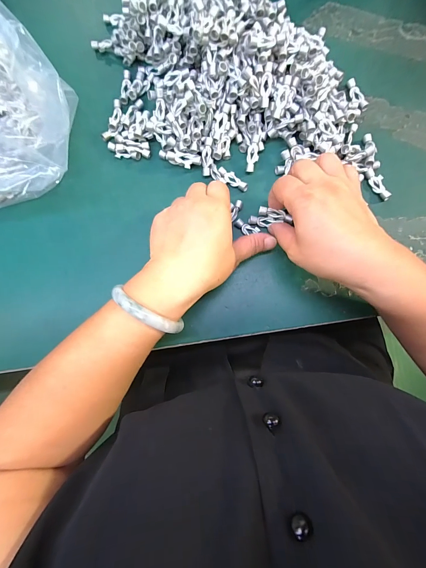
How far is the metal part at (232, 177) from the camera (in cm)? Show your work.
Edges: (218, 170), (247, 185)
Physical size: about 3.6 cm
Size in pixels = sqrt((247 - 218)^2 + (185 - 170)^2) = 33 px
Focal length: about 270 px
Depth = focal length * physical size / size in pixels = 270 * 3.6 / 33 = 29.5 cm
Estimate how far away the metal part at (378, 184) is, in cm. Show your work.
Edges: (368, 169), (387, 200)
Physical size: about 3.9 cm
Size in pixels = sqrt((387 - 368)^2 + (200 - 169)^2) = 36 px
Depth = focal length * physical size / size in pixels = 270 * 3.9 / 36 = 29.2 cm
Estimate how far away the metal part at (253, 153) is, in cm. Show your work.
Edges: (254, 135), (250, 173)
Physical size: about 4.2 cm
Size in pixels = sqrt((254 - 250)^2 + (173 - 135)^2) = 38 px
Depth = focal length * physical size / size in pixels = 270 * 4.2 / 38 = 29.8 cm
